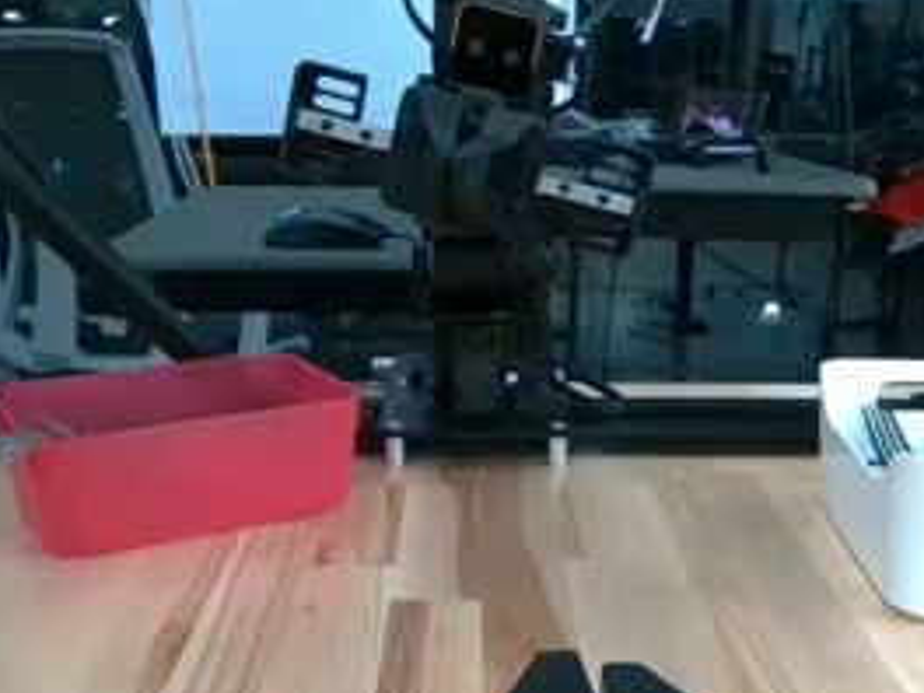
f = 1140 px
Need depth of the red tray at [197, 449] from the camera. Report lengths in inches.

23.7 inches

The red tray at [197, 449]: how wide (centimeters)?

18.1 centimeters

